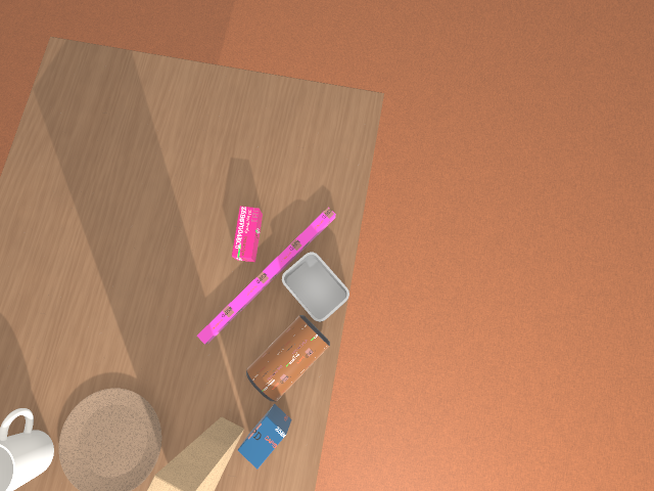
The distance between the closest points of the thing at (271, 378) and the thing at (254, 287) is 7.7 cm.
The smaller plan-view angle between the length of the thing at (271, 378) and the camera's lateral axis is 46 deg.
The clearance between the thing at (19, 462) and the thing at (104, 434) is 1.4 cm.
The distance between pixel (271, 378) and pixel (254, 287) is 14.8 cm.
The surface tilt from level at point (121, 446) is 0 deg.
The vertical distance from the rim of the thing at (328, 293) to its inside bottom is 3.9 cm.
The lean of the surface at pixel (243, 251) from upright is 89 deg.
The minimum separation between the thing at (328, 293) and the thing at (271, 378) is 0.7 cm.
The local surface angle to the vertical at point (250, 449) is 90 deg.
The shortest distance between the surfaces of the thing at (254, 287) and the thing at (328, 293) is 1.2 cm.
